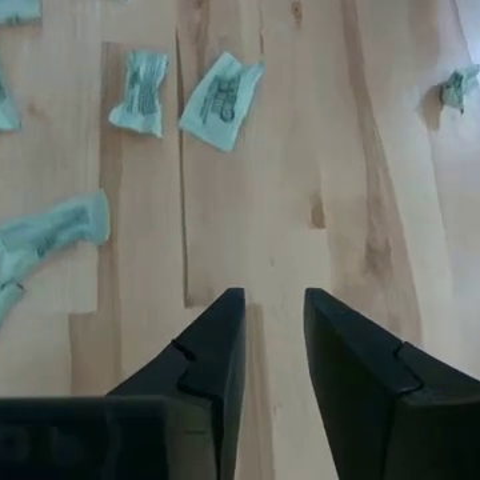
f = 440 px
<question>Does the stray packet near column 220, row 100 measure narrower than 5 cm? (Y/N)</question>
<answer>Y.</answer>
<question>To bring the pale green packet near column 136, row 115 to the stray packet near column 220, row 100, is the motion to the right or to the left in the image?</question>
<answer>Right.</answer>
